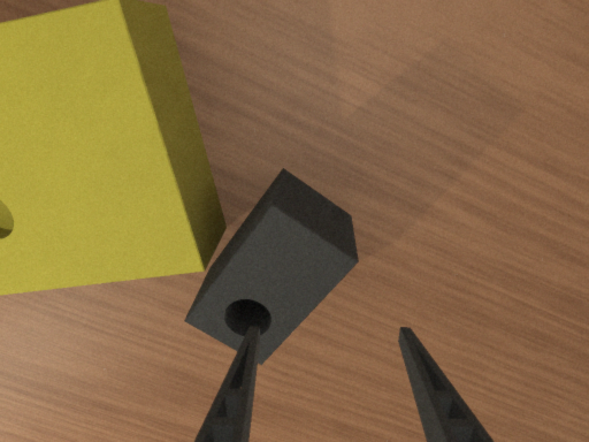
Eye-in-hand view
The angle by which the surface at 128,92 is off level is 0°.
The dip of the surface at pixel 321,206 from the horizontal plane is 90°.
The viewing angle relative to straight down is 26°.
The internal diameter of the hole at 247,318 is 2.1 cm.
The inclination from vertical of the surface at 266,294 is 90°.
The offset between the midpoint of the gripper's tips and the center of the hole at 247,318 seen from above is 4.3 cm.
